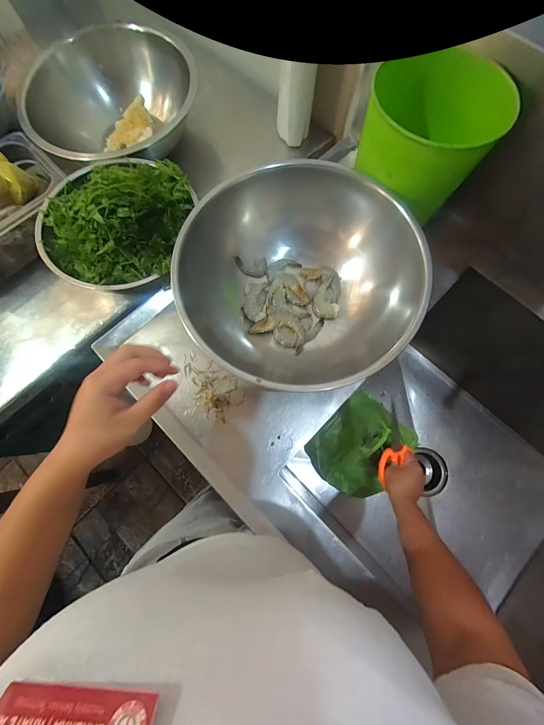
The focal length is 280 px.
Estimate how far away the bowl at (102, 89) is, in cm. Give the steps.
Opposite edges: (21, 92), (196, 92)
Actual size ≈ 35.4 cm
Size in pixels = 196 - 21 = 175 px
Distance from the camera = focal length * actual size / size in pixels = 280 * 35.4 / 175 = 56.6 cm
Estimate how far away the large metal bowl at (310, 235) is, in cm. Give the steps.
Opposite edges: (170, 274), (433, 274)
Actual size ≈ 35.2 cm
Size in pixels = 433 - 170 = 263 px
Distance from the camera = focal length * actual size / size in pixels = 280 * 35.2 / 263 = 37.5 cm
